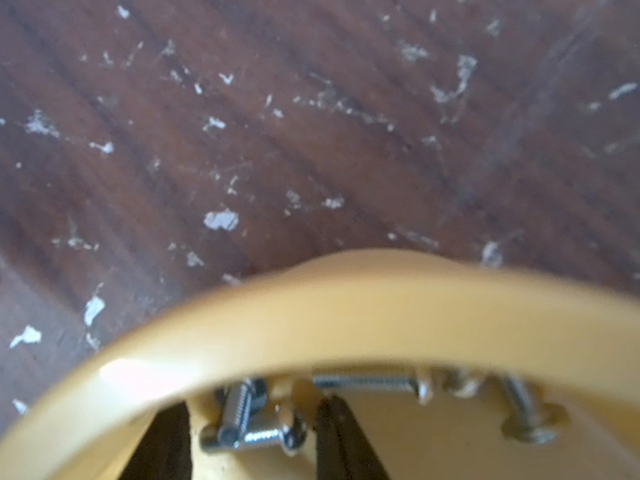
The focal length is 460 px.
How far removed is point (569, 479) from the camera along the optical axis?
104 millimetres

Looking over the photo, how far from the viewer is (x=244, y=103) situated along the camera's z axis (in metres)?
0.096

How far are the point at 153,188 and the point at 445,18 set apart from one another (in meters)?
0.070

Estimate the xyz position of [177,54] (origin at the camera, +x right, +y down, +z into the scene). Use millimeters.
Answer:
(-32, -39, 95)

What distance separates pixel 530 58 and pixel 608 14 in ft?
0.047

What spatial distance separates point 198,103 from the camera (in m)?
0.097

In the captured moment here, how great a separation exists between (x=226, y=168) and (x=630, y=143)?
0.252 feet

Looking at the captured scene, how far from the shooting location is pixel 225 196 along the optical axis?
0.100m

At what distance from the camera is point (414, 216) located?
9.8 centimetres

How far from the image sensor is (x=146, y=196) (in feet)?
0.332

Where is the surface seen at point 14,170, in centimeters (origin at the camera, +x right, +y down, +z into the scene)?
(-7.6, -1.6, 10.2)

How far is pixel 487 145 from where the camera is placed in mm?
95

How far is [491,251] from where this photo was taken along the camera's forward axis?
99 mm

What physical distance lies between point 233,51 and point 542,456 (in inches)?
3.82

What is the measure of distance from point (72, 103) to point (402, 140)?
76 mm

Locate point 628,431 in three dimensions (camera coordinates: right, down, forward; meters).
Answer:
(0.054, 0.031, 0.099)

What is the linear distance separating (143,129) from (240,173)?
2.5 centimetres

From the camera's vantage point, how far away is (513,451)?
0.103 m
